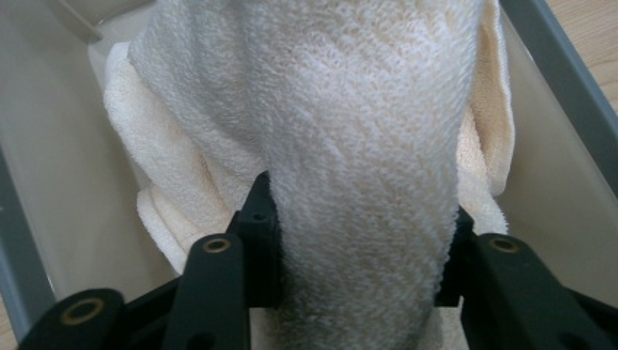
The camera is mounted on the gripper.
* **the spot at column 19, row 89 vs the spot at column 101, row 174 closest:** spot at column 19, row 89
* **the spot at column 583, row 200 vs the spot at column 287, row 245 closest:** spot at column 287, row 245
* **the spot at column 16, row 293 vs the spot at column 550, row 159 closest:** spot at column 16, row 293
